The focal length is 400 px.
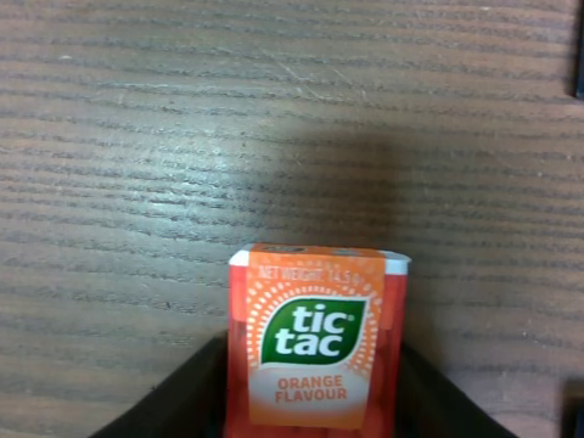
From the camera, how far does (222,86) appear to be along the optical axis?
96 millimetres

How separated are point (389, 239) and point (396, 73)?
0.040 meters

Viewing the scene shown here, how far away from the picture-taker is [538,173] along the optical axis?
0.096 meters

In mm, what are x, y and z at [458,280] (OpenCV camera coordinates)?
(41, 15, 97)

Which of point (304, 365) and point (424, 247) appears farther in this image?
point (424, 247)

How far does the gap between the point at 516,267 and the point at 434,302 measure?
22 millimetres

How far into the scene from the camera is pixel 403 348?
0.086 meters

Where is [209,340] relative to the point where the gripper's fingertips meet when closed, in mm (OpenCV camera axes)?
(-23, -6, 1)

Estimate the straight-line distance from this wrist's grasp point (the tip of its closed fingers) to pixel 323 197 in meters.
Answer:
0.041

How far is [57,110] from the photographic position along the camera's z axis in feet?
0.315

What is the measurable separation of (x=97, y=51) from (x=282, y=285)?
0.073 m

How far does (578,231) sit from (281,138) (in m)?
0.078

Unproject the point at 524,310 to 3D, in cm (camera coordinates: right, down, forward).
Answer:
(5.9, 2.3, 9.7)

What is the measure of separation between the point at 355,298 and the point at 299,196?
0.032 meters

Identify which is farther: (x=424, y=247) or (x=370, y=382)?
(x=424, y=247)

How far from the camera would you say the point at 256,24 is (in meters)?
0.095

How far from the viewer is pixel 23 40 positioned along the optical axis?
0.096 meters

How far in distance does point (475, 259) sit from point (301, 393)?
0.054m

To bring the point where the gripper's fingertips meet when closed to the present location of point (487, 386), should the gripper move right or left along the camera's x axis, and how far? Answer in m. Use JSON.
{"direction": "right", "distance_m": 0.047}

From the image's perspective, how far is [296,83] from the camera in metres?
0.096

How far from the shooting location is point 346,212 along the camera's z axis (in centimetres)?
9.6

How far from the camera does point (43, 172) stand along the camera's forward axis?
0.096m

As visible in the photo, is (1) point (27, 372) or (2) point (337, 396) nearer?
(2) point (337, 396)

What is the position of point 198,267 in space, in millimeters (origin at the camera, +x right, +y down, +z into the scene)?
(-23, 12, 97)
